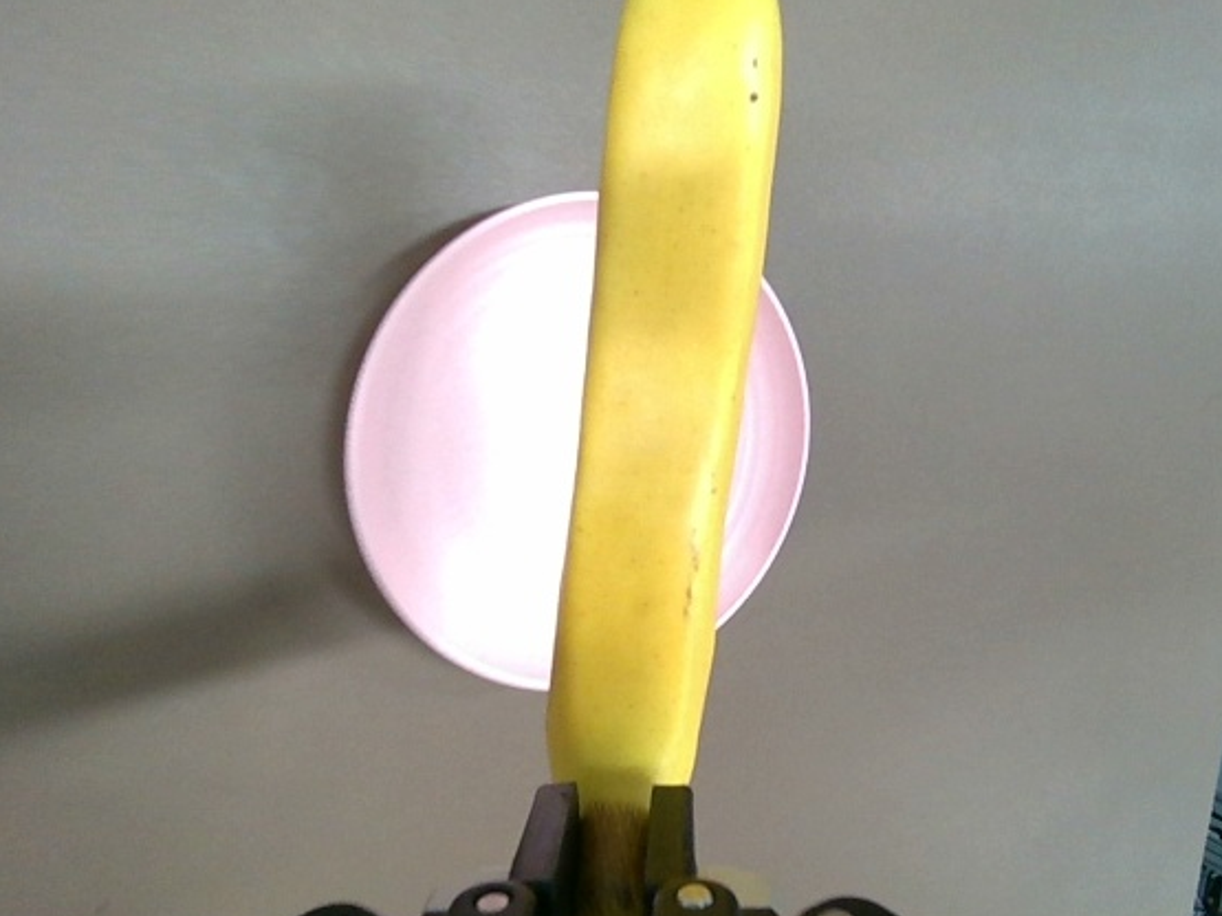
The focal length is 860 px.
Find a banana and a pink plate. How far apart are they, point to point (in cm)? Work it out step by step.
Banana: pixel (696, 80), depth ≈ 13.5 cm
Pink plate: pixel (467, 399), depth ≈ 32.1 cm
Difference in the image plane ≈ 8.4 cm
Depth difference = 32.1 − 13.5 = 18.6 cm
Total distance = √(difference in the image plane² + depth difference²) = √(8.4² + 18.6²) = 20.4 cm
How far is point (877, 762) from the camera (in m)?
0.503
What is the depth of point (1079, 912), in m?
0.670
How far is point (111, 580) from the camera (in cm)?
28.5
